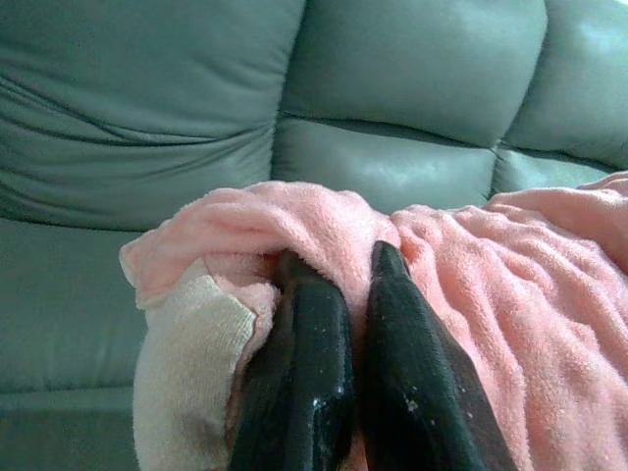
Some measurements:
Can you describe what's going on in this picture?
Two dark gripper fingers reach in from the bottom and press into or hold a soft pink cloth with a pale cream patch showing at one side. Behind it is a grey-green padded seat that looks like a sofa, with seams and creases across its cushions.

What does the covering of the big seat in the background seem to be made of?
Leather or imitation leather

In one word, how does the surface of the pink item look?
Fuzzy

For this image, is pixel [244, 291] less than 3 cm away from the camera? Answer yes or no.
No

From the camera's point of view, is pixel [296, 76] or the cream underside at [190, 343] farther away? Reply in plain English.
The more distant is pixel [296, 76].

